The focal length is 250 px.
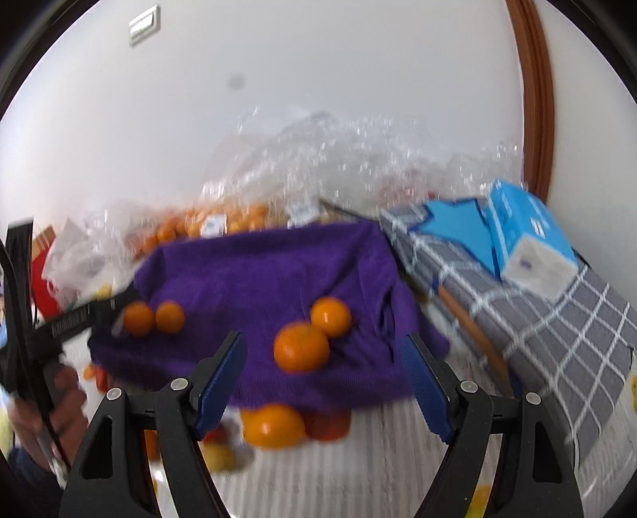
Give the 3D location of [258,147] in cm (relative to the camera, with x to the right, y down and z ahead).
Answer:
(-11.5, -22.3, 39.0)

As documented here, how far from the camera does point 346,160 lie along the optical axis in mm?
377

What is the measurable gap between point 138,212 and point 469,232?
50.9cm

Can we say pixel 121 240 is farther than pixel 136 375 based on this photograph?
Yes

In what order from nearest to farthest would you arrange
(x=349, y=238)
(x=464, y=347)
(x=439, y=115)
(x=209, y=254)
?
(x=464, y=347), (x=349, y=238), (x=209, y=254), (x=439, y=115)

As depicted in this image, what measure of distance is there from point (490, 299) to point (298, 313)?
167 mm

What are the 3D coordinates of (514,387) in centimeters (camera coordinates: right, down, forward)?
(13.3, 8.1, 11.8)

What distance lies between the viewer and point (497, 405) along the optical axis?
6.0cm

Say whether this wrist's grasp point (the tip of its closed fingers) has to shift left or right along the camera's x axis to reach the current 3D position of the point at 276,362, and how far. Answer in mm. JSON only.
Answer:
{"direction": "left", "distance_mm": 36}

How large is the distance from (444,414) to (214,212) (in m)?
0.429

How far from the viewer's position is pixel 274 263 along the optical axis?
29.9cm

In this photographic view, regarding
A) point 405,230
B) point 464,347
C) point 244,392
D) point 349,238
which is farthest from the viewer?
point 349,238

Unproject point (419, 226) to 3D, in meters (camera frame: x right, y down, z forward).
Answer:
(0.102, -0.048, 0.243)

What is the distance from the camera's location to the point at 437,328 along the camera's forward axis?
0.195 m

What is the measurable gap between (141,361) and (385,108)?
489mm

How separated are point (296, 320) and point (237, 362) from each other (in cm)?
12.7

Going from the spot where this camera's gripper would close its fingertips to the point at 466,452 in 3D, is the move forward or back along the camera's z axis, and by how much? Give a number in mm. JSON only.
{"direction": "back", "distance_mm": 88}

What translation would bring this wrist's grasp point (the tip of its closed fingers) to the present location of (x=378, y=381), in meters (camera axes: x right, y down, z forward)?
(0.033, 0.031, 0.008)

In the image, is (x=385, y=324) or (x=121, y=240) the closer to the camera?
(x=385, y=324)

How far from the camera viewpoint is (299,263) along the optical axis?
0.955 feet

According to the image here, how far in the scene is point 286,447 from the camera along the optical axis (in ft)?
0.406

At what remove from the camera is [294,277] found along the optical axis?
272mm

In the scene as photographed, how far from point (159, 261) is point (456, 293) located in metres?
0.374

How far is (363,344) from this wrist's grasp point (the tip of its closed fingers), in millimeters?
68

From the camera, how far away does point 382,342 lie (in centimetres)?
18.3

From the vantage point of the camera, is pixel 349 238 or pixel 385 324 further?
pixel 349 238

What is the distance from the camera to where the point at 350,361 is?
7.01 inches
